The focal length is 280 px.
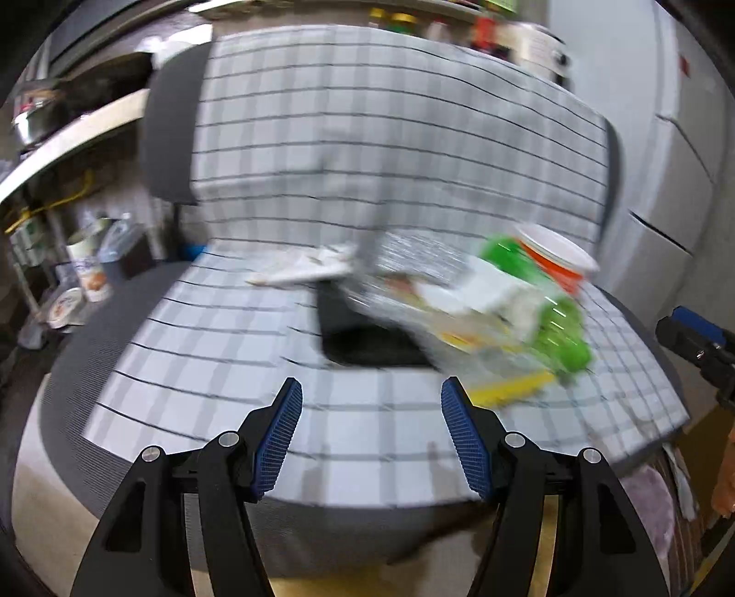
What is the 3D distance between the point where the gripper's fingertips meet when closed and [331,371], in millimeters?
96

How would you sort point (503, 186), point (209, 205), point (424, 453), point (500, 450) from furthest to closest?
1. point (503, 186)
2. point (209, 205)
3. point (424, 453)
4. point (500, 450)

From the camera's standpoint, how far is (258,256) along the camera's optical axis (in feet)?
1.25

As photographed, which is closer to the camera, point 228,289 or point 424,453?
point 424,453

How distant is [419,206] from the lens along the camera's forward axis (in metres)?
0.38

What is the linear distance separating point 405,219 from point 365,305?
0.713 ft

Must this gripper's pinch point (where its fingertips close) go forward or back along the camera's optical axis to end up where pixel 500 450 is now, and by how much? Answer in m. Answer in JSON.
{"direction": "back", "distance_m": 0.060}

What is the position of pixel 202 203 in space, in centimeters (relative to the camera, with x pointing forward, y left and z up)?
(32.2, 23.2, 15.2)

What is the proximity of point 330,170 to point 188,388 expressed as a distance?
11.44 inches

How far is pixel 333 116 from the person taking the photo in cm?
28.4

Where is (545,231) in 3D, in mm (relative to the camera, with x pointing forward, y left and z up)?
(392, -292, 135)

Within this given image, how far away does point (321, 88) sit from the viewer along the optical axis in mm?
267

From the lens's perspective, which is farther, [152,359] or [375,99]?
[375,99]

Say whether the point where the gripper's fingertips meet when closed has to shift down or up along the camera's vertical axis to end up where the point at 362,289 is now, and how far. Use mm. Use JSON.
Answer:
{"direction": "up", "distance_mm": 56}

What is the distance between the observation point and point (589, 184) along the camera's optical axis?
355 millimetres

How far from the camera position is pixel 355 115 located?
0.937 feet

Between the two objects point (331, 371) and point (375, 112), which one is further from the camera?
point (375, 112)

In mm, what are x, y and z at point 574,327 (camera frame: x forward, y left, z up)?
(221, -197, -14)

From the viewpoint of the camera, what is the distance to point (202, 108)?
25.4cm

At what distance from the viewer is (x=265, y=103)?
26.8 centimetres

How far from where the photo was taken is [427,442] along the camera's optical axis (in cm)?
17.4

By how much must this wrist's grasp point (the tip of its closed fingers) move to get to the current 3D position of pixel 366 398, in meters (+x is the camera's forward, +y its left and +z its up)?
(0.071, 0.003, -0.028)

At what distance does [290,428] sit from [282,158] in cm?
32.0

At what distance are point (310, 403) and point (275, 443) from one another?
0.12 meters

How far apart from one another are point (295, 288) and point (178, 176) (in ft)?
0.78

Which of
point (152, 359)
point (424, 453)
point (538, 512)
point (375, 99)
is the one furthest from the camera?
point (375, 99)

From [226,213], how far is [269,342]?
0.745 ft
